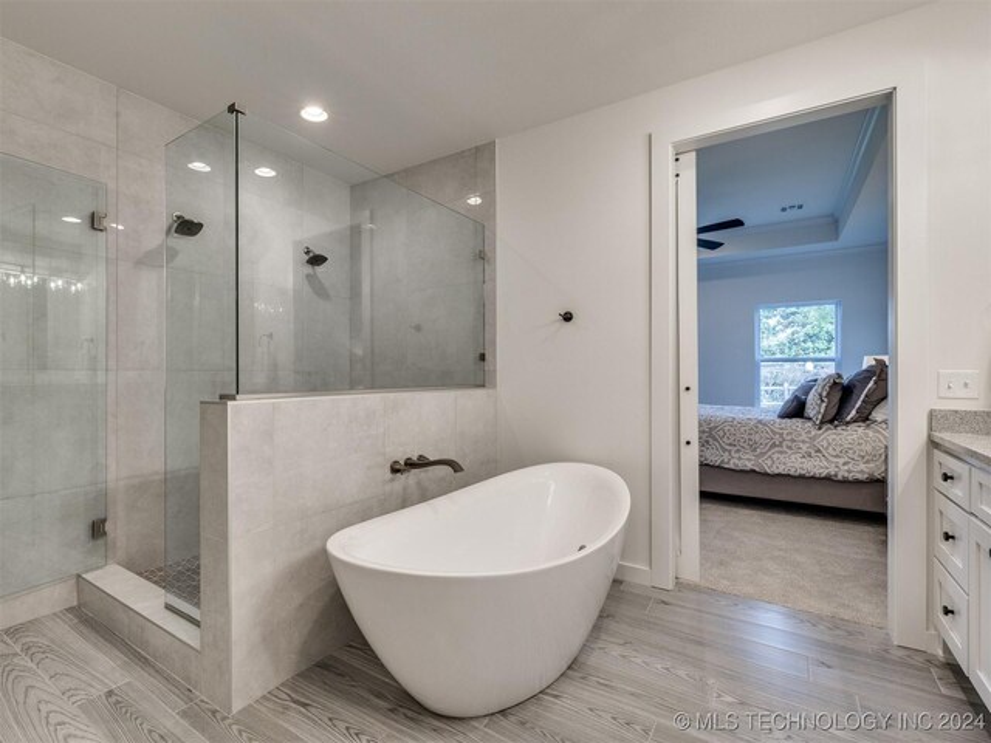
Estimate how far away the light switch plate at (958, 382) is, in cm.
171.5
